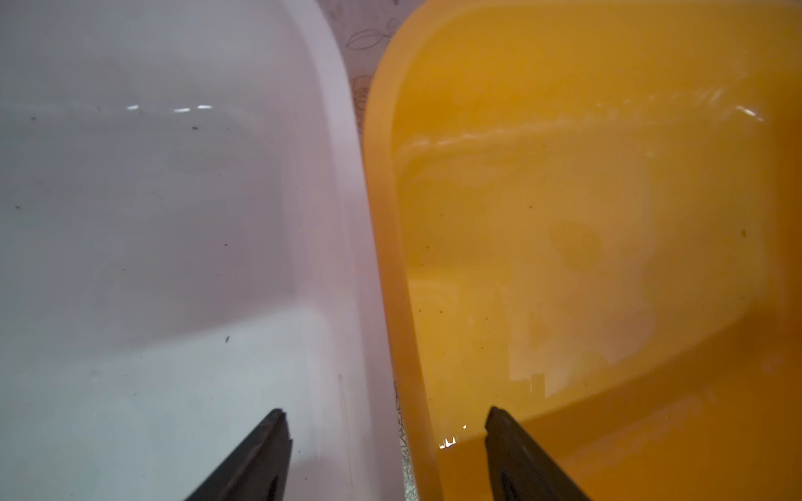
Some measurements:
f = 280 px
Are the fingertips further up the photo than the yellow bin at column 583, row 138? no
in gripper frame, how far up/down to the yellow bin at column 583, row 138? up 7.2 centimeters
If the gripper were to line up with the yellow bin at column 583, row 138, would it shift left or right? right
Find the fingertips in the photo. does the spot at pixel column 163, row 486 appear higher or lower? lower
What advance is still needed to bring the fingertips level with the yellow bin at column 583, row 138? 12.0 centimeters
